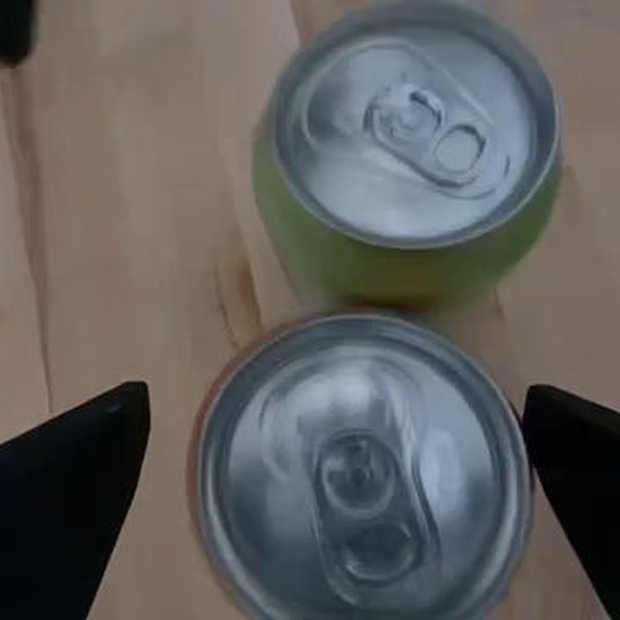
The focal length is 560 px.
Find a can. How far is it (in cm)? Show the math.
Pixel: (360, 472)
Edge pixels: (190, 466), (527, 466)
Span in the image = 527 − 190 = 337 px
True span ≈ 5.7 cm
Depth = focal length × true span ÷ span in the image = 560 × 5.7 ÷ 337 = 9.5 cm
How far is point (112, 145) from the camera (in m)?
0.252
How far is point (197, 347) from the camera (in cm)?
22.6
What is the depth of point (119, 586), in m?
0.207
